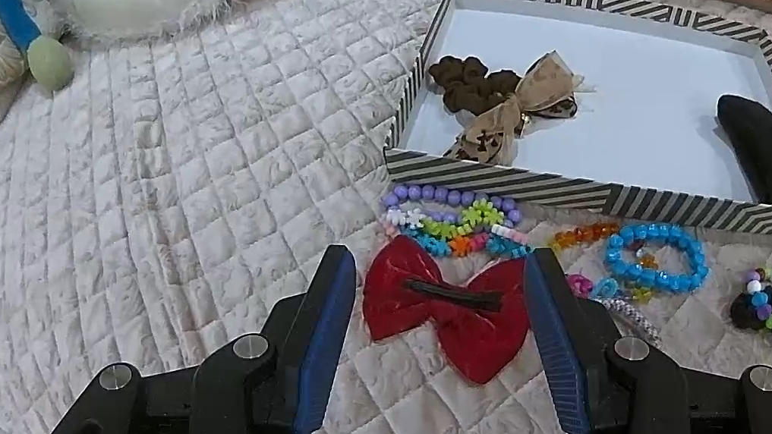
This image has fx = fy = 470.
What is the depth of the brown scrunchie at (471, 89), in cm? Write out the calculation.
Physical span ≈ 6.3 cm
Opposite edges: (435, 83), (516, 88)
Apparent span = √((516 - 435)² + (88 - 83)²) = 81 px
Distance from the camera = focal length · physical span / apparent span = 470 · 6.3 / 81 = 36.6 cm
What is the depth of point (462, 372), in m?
0.226
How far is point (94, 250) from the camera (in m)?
0.284
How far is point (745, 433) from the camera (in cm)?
5.4
